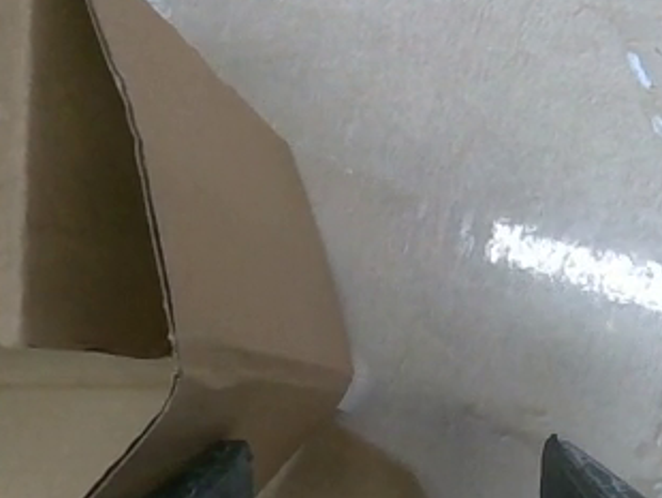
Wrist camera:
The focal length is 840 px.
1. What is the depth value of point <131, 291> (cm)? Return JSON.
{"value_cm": 13.6}
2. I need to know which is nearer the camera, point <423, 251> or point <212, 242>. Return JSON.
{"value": "point <212, 242>"}
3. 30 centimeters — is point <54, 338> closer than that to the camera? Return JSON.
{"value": true}
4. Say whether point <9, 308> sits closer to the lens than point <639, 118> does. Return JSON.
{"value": true}
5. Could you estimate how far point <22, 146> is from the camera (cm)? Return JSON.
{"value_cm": 11.6}
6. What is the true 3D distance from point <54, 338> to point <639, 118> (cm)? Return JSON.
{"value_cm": 14.0}
